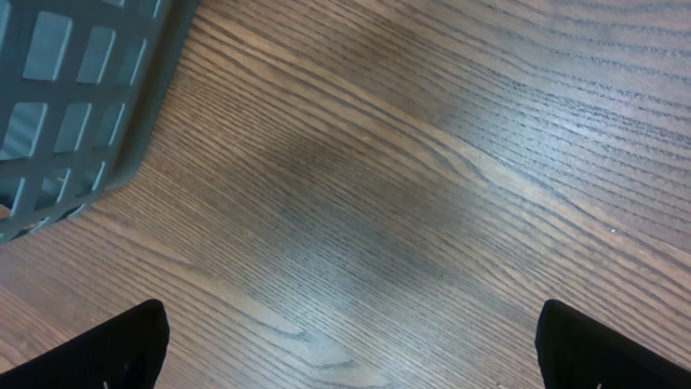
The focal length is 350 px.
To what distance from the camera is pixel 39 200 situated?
0.17m

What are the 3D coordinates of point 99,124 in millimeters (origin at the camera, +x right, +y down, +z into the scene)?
(-130, -37, 182)

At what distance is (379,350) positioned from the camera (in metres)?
0.24

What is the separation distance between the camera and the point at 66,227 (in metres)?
0.28

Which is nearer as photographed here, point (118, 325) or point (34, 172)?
point (118, 325)

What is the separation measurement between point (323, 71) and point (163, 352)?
0.17m

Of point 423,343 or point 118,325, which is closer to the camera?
point 118,325

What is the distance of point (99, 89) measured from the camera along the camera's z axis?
0.549ft

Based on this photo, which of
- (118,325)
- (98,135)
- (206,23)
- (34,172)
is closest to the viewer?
(118,325)

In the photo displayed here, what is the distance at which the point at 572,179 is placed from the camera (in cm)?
19.4

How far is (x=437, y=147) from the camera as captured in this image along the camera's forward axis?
0.675 ft

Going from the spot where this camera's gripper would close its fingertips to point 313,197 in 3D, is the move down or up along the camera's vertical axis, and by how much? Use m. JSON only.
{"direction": "up", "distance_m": 0.033}

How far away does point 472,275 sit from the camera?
0.707ft

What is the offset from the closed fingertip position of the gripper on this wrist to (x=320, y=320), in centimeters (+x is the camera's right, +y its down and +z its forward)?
(-1.8, 5.3, 14.9)

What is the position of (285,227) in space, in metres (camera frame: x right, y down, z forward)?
(-0.042, 0.021, 0.237)

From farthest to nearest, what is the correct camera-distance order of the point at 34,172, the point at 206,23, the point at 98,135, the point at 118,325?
the point at 206,23
the point at 98,135
the point at 34,172
the point at 118,325

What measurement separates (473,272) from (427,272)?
2.8 cm

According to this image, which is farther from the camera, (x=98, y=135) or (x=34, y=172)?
(x=98, y=135)

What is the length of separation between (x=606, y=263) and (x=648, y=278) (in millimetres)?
23

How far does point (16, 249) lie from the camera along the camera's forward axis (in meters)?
0.30

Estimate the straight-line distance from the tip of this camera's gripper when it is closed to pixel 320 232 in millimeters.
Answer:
138

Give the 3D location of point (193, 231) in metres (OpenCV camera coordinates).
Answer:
(-0.111, 0.026, 0.253)

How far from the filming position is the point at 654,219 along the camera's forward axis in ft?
0.62

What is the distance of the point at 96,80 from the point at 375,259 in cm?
18.0

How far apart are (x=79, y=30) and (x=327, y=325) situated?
0.21 meters

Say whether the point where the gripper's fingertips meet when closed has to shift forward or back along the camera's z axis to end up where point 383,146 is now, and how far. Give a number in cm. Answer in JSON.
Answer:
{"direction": "forward", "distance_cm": 11.7}

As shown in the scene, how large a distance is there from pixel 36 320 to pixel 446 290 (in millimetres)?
354
